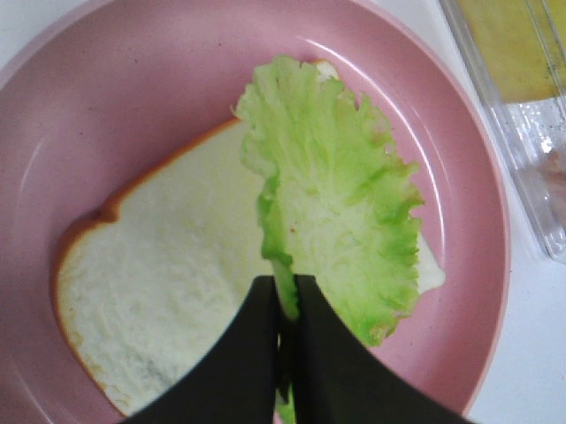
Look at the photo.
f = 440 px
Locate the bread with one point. (160, 292)
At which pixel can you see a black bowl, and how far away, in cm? This image doesn't seem to have a black bowl in it.
